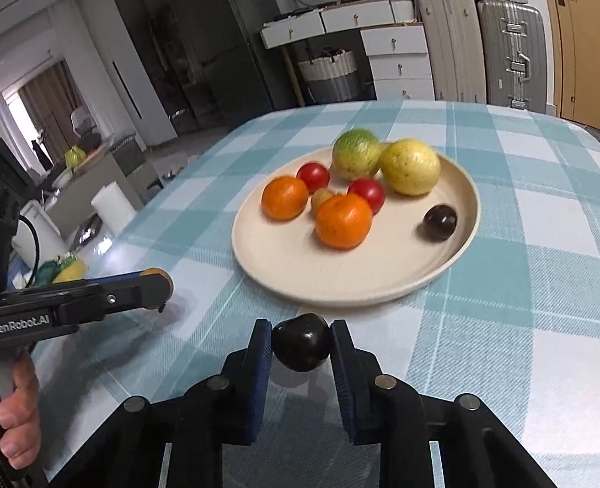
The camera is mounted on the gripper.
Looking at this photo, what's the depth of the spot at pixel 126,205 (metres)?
Around 0.524 metres.

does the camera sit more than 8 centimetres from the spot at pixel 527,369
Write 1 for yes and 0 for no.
1

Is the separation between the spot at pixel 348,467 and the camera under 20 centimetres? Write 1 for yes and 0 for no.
1

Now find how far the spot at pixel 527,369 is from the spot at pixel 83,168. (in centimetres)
Around 138.1 centimetres.

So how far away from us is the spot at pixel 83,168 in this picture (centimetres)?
Around 90.6 centimetres.

